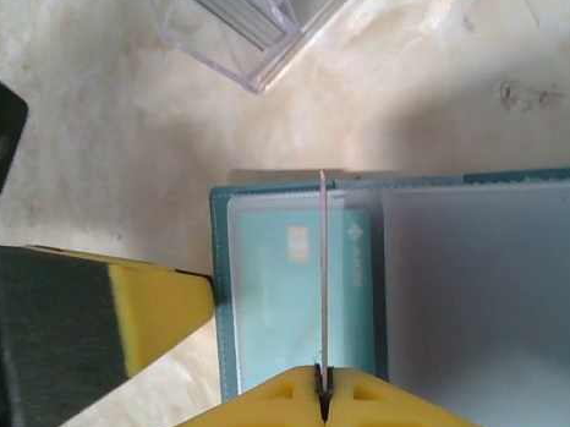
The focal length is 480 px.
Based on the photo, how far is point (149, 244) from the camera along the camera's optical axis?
0.253 meters

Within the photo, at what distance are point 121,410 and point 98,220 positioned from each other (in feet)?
0.377

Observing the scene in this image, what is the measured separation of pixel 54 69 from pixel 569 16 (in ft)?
1.084

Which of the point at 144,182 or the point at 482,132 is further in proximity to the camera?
the point at 144,182

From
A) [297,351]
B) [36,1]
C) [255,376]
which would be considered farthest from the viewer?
[36,1]

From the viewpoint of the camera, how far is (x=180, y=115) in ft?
0.730

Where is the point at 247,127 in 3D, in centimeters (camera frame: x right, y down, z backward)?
(-1.4, -3.3, -18.6)

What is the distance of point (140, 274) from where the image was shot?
0.512ft

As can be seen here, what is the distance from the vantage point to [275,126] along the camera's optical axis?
174 millimetres

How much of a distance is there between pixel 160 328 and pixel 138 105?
13.5cm

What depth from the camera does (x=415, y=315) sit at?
12.5 centimetres

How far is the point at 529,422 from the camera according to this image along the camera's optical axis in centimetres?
10.3

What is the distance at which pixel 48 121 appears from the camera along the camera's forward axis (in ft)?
1.178

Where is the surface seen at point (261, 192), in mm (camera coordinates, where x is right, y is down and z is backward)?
(-8, -8, -177)

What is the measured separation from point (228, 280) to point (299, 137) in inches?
2.41

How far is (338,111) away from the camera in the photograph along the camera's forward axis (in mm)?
152

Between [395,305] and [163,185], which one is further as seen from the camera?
[163,185]

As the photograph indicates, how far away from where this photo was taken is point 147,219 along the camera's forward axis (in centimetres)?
25.3

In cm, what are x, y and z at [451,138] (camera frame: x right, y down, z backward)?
(4.4, -1.9, -12.3)

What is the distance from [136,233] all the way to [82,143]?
0.087 meters

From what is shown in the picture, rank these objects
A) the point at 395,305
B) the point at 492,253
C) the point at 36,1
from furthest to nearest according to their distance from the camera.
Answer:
1. the point at 36,1
2. the point at 395,305
3. the point at 492,253

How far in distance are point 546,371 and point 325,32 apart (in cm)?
11.5
